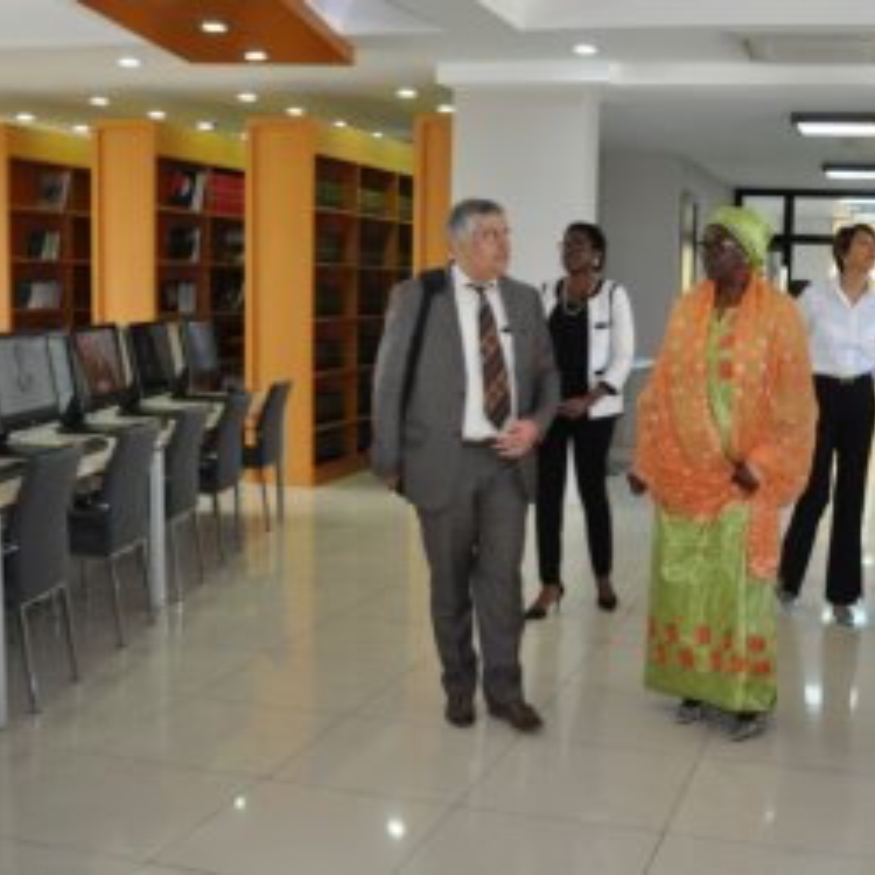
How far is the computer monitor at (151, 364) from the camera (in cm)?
705.9
